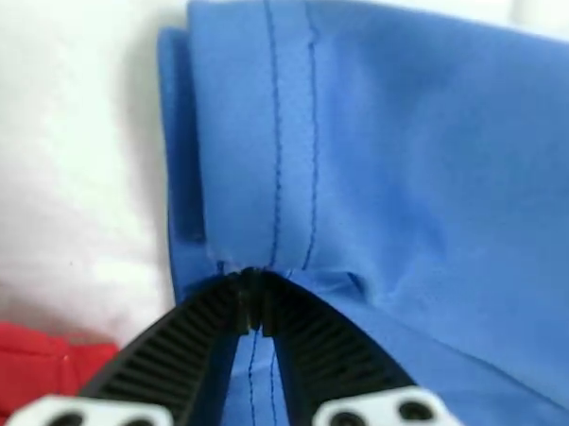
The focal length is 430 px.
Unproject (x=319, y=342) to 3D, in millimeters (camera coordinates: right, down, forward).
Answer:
(8, 28, 93)

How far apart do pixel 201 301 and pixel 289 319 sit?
0.02 meters

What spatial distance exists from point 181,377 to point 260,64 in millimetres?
68

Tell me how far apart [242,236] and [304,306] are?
0.02 meters

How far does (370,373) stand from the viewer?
0.08 meters

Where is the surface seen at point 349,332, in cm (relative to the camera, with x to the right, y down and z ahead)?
(1.4, 2.7, 9.6)

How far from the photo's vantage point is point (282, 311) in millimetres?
106

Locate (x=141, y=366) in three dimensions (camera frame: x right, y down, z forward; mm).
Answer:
(-29, 31, 85)

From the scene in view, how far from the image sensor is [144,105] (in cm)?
10.6

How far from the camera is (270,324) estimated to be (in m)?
0.11

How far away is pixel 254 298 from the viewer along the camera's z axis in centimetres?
11.7

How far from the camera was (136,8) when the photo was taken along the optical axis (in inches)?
3.81

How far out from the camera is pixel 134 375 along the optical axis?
0.272 feet

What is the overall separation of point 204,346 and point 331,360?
27 mm

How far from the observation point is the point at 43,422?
0.07 meters

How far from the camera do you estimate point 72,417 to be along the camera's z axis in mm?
70

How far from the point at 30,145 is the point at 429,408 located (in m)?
0.11
